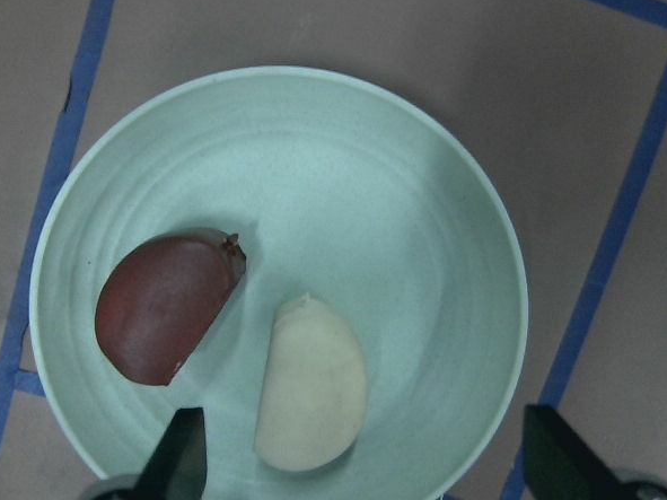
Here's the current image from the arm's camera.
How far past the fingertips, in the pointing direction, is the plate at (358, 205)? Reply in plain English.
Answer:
Roughly 7.2 cm ahead of the tips.
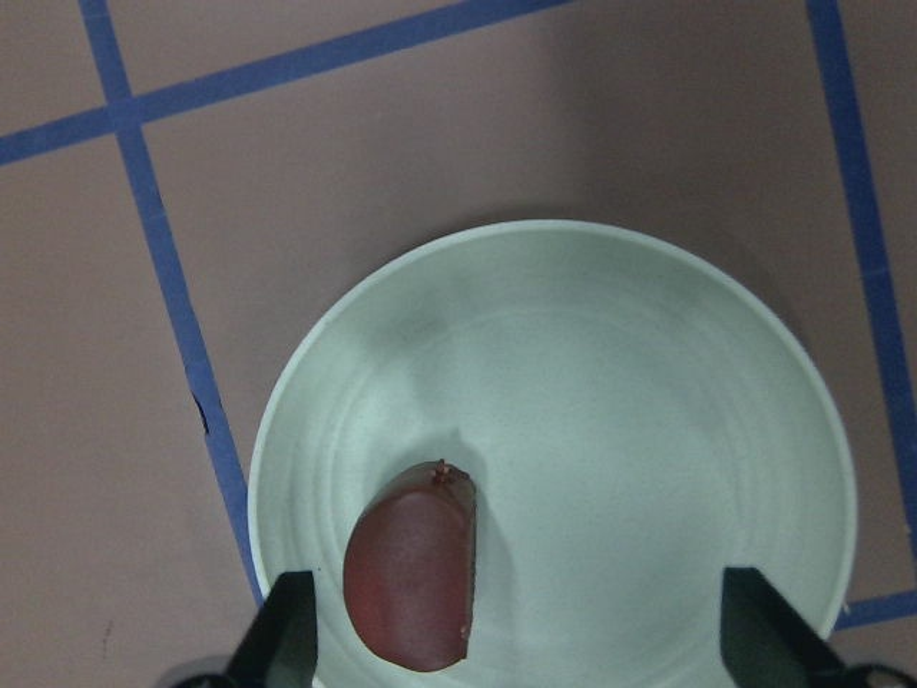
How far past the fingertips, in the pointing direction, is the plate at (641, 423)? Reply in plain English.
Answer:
Roughly 7.7 cm ahead of the tips.
